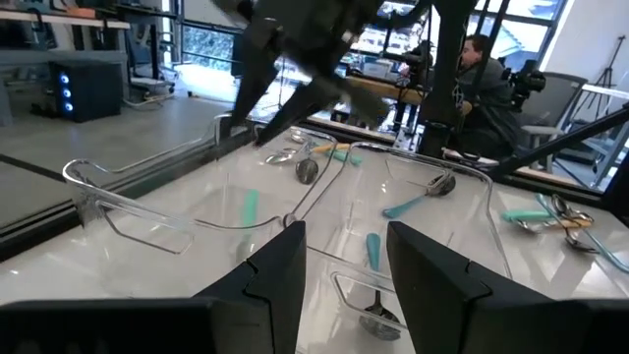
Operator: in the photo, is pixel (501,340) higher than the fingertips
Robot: no
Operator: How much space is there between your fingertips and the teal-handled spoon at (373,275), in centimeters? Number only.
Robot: 8.5
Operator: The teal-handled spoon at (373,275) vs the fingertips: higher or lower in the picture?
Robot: lower
